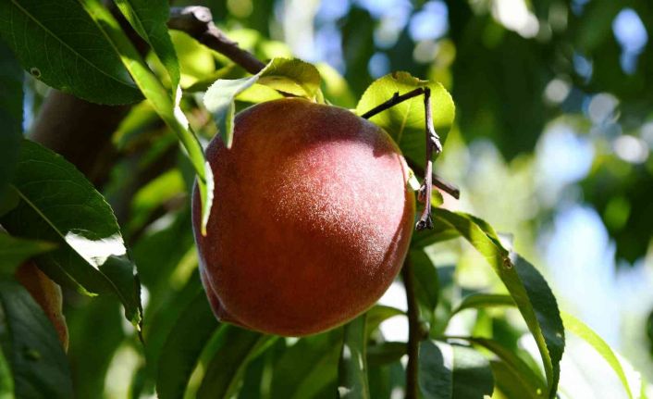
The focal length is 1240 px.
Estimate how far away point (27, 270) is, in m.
0.358
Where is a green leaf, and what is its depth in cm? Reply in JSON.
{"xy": [268, 77], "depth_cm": 37.7}
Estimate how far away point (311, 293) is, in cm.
35.2
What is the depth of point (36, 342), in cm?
31.4
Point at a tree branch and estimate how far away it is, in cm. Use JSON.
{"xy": [211, 35], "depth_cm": 43.7}
